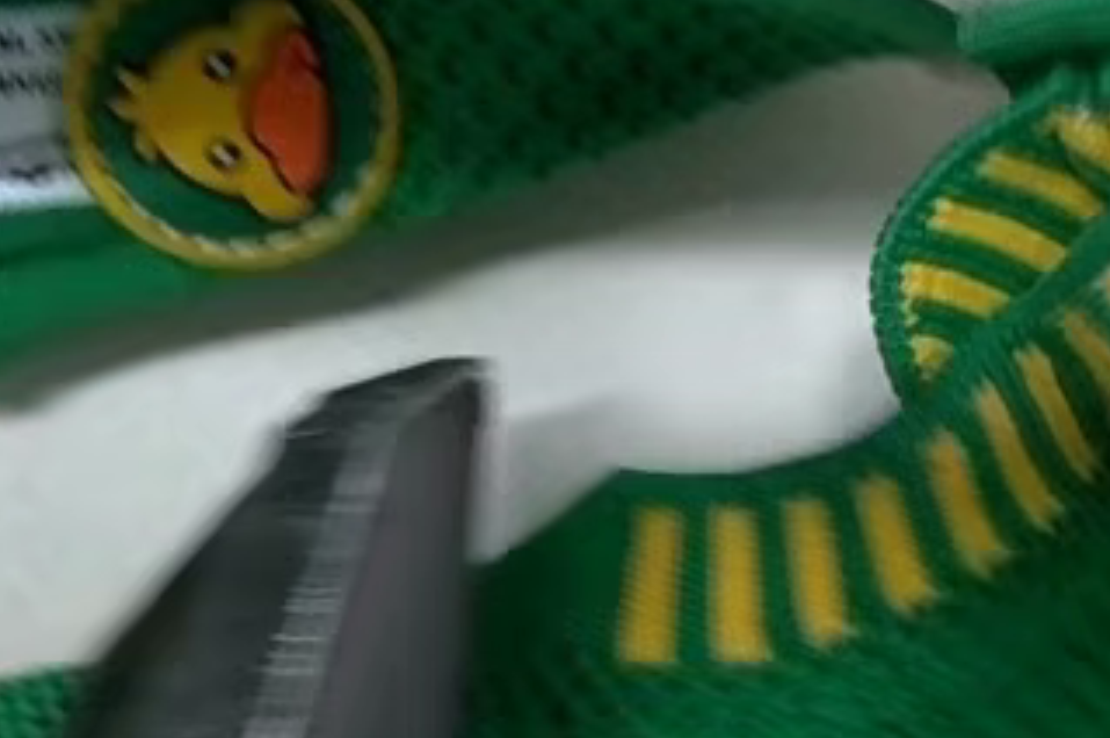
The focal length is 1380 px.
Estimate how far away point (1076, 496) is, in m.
0.108
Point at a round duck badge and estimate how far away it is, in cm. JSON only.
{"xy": [231, 106], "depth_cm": 11.4}
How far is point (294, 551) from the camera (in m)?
0.074
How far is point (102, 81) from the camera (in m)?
0.112
